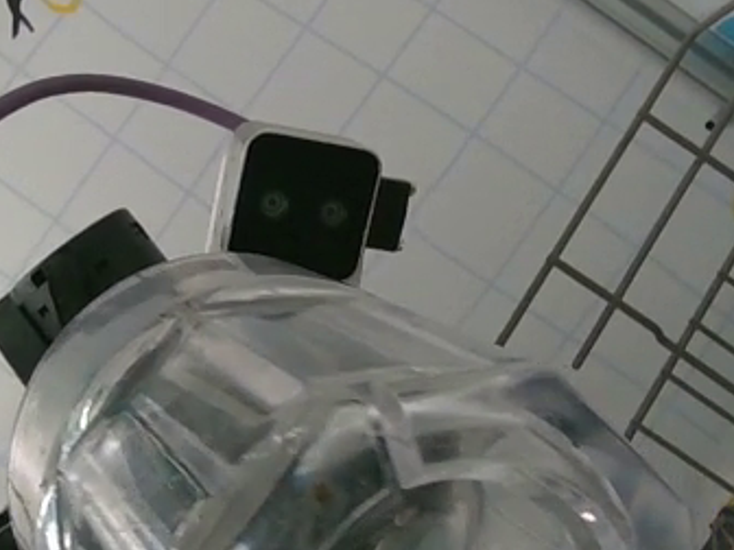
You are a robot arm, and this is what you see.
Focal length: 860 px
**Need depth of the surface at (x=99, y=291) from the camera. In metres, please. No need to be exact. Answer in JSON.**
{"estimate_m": 0.30}

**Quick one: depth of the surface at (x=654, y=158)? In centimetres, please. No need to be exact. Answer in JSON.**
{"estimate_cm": 72}

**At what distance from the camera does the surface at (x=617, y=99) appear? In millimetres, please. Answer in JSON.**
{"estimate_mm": 719}

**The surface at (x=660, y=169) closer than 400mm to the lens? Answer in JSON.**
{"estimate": false}

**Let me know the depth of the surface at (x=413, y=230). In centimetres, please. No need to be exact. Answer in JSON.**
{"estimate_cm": 71}

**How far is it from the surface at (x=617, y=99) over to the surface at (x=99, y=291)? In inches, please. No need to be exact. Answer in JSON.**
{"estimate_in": 21}

